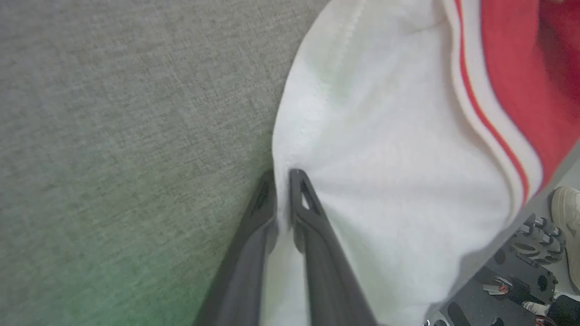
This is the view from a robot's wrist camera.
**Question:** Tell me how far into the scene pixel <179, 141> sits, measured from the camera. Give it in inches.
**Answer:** 3.1 inches

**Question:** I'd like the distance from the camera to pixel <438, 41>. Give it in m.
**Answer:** 0.130 metres

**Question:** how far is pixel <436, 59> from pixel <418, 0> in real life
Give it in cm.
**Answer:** 3.0 centimetres

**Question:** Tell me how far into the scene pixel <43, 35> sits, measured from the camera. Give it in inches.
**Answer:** 2.7 inches

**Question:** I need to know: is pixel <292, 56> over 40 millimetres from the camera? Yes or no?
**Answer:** yes

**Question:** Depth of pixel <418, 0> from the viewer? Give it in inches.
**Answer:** 4.7 inches

